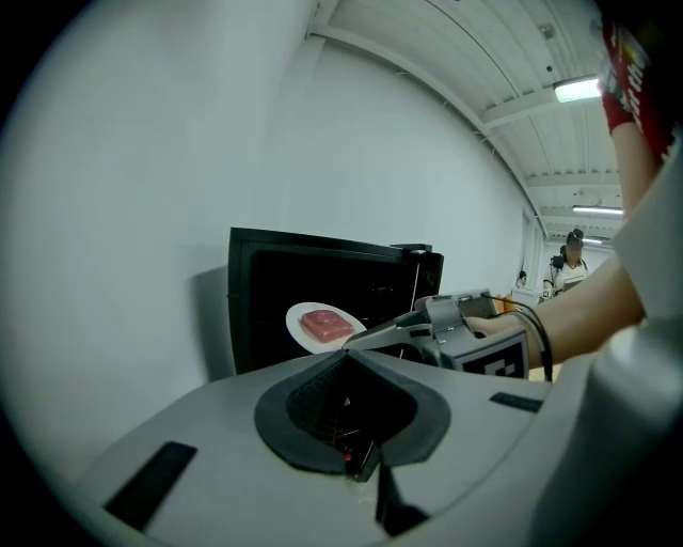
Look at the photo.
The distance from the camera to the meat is 231 millimeters.
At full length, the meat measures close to 74 millimeters.
